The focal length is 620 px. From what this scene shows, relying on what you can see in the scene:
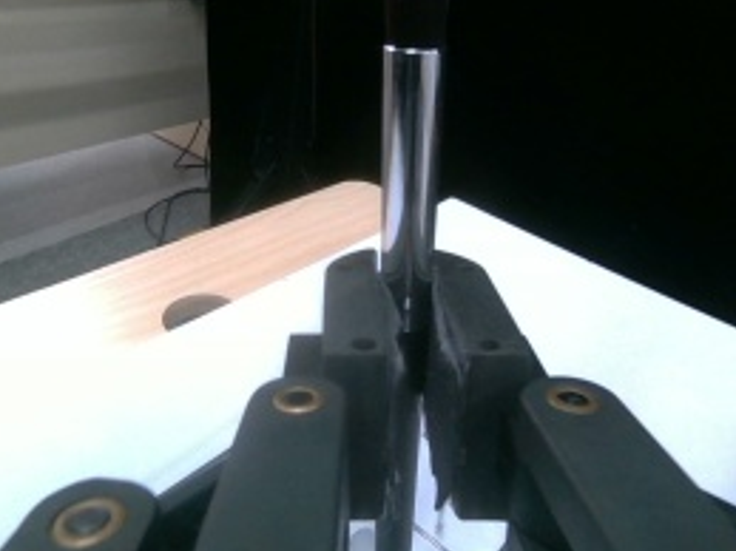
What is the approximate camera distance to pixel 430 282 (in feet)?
0.312

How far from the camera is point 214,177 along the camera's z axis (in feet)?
4.567

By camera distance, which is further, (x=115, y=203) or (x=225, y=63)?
(x=115, y=203)

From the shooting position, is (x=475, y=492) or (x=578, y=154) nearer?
(x=475, y=492)

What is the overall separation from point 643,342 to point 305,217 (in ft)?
0.874

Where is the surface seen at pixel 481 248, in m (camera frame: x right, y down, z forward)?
(0.084, -0.020, 0.466)

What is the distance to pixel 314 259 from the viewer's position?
1.481ft

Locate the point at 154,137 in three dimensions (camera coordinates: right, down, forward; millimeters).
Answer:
(-726, -469, 2058)

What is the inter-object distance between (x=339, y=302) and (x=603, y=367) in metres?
0.316

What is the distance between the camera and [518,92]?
102.1 cm

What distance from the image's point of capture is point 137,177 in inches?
75.12

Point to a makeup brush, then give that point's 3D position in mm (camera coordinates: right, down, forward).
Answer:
[410, 137], at (6, -19, 86)

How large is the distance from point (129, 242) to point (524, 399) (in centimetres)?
176.5

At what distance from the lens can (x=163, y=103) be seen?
1.603 meters

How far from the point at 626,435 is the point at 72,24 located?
1.524m

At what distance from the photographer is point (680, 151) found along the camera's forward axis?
0.882 m

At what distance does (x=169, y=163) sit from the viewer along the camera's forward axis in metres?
2.019

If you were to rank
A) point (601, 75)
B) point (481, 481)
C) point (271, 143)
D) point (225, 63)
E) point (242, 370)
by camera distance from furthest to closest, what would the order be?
1. point (271, 143)
2. point (225, 63)
3. point (601, 75)
4. point (242, 370)
5. point (481, 481)
